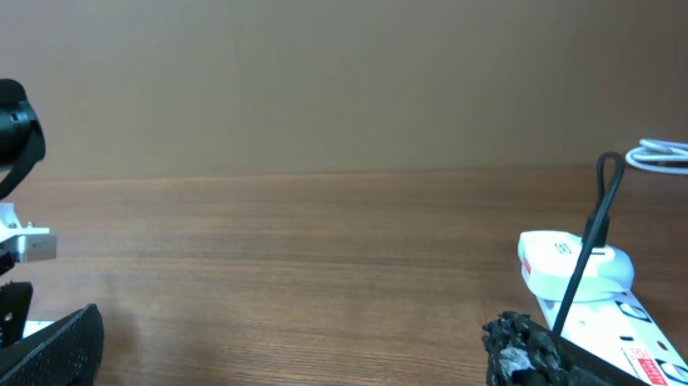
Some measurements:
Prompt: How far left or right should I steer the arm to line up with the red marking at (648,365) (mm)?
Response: It's 217mm to the right.

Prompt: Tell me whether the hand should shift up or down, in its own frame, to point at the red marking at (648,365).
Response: The gripper should go down.

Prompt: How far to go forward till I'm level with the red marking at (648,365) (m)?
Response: 0.110m in the pointing direction.

